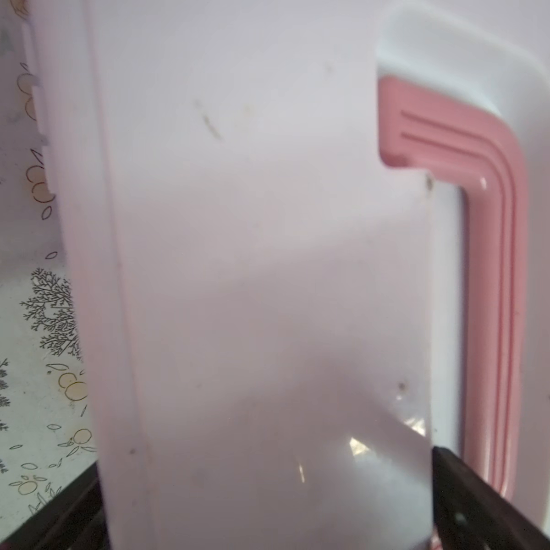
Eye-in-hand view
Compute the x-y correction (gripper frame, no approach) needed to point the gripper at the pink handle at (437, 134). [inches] Right: 1.5 in, up: 3.4 in.
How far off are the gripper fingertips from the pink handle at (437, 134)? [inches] About 3.7 in.
